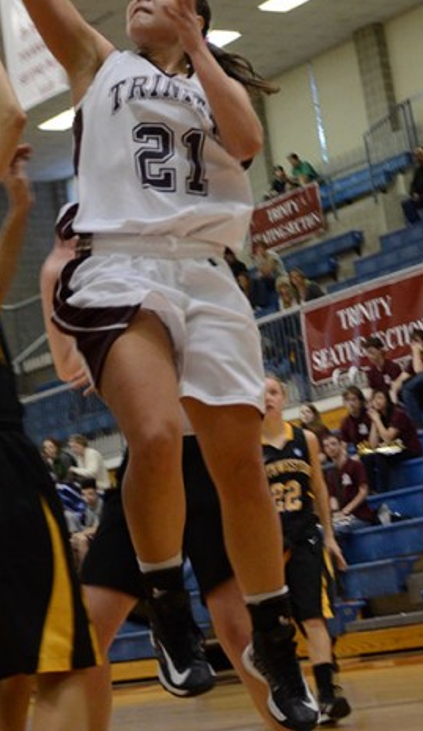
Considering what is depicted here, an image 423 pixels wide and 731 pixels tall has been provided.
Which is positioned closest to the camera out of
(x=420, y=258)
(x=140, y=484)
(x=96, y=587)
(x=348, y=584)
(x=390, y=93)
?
(x=140, y=484)

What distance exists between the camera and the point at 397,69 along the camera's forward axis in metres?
21.9

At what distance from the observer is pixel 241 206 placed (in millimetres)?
3372

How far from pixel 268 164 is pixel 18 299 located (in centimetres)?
494

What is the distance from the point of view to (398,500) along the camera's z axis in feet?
39.0

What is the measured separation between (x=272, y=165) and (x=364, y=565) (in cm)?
1319

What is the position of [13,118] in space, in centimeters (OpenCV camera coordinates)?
(-37, -46, 296)

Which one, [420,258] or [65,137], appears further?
[65,137]

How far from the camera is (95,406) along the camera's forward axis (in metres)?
18.4

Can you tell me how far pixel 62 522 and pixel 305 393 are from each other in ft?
39.6

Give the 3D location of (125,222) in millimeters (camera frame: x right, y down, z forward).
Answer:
(-175, -289, 3229)

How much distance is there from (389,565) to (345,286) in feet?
24.2

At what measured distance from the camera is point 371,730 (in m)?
5.58

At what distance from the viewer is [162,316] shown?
3.16 meters

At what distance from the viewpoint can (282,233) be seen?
802 inches

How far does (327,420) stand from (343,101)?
9.12m

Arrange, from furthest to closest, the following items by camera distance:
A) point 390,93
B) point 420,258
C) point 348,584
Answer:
point 390,93
point 420,258
point 348,584

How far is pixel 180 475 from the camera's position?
321 centimetres

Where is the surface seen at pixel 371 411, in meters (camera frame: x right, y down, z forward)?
(1.24, 0.35, 12.44)

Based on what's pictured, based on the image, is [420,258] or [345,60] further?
[345,60]

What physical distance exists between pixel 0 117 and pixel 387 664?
6.94 m

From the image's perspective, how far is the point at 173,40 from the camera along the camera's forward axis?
3518 millimetres
